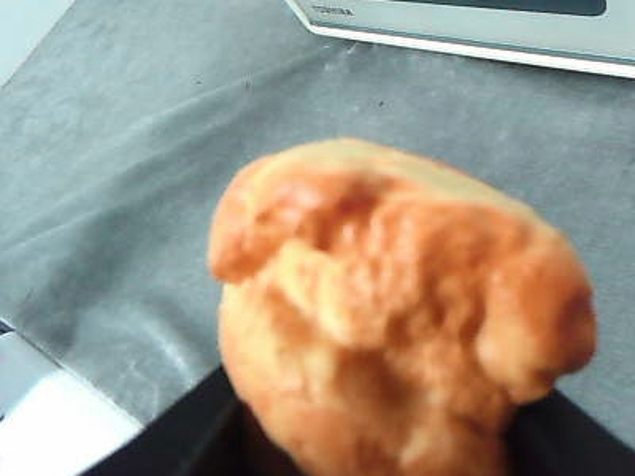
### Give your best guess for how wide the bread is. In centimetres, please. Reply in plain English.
To grasp the bread, the gripper must open about 4.3 cm.

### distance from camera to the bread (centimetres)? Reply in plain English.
In this image, the depth of the bread is roughly 8.1 cm.

